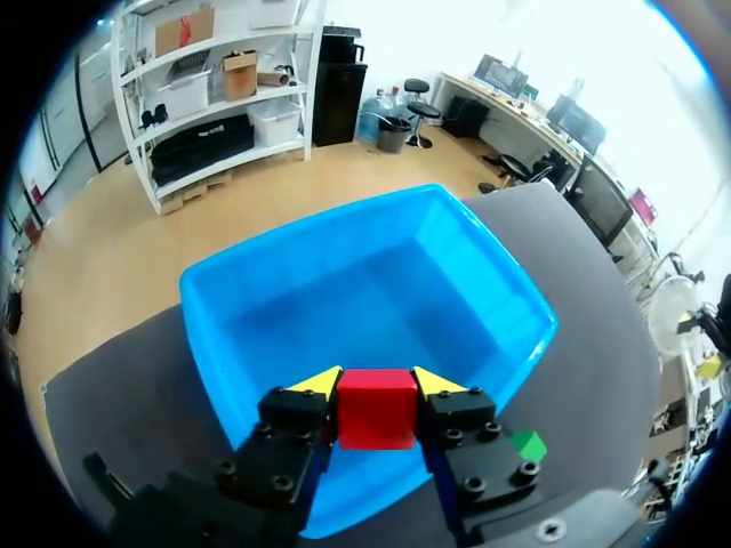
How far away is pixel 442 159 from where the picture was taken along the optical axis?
1872 mm

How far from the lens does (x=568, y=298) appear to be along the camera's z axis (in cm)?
27.5

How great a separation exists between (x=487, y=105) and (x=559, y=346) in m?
2.92

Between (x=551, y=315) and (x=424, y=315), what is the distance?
0.11 meters

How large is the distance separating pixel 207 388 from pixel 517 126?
297.7cm

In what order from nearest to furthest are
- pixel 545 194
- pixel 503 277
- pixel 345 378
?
pixel 345 378
pixel 503 277
pixel 545 194

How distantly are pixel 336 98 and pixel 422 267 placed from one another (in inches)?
65.78

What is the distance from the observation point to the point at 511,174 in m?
1.44

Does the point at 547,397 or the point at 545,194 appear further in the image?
the point at 545,194

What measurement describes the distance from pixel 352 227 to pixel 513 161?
187.6 centimetres

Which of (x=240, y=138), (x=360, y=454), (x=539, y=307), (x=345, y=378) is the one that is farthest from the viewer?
(x=240, y=138)

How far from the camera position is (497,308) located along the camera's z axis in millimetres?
198

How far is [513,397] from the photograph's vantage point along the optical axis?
184mm

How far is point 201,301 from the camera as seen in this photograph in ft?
0.40

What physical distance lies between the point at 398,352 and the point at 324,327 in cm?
6.3

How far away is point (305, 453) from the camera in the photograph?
5.3 cm

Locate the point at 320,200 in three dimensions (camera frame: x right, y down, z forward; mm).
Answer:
(-315, -446, 1283)

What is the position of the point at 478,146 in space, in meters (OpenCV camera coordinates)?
(1.175, -1.534, 2.296)

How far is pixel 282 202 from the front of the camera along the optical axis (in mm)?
1224

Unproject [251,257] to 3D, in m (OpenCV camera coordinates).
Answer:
(-0.079, -0.014, 0.138)

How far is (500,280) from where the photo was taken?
0.19m

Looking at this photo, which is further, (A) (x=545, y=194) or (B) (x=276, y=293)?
(A) (x=545, y=194)

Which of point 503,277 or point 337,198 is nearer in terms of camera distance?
point 503,277
